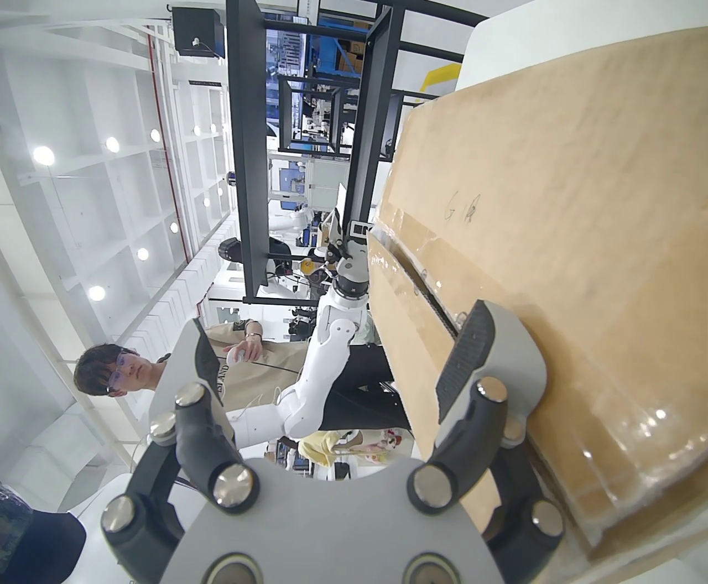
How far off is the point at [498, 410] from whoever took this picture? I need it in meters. 0.068 m
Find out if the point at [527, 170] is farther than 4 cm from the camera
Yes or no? Yes
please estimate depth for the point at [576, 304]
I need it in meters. 0.076 m
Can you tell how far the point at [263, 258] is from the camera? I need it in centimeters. 98.0 cm
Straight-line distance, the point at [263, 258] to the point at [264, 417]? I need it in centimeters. 55.6 cm
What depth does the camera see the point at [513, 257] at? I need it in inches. 4.1 in
